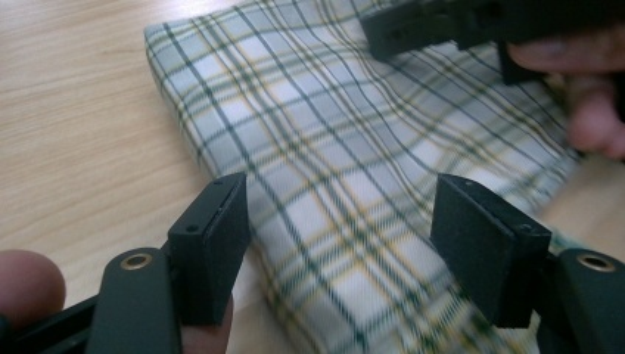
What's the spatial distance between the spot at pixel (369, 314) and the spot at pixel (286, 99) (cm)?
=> 9.2
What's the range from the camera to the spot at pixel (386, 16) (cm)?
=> 15.9
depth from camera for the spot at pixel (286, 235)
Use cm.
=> 11.6
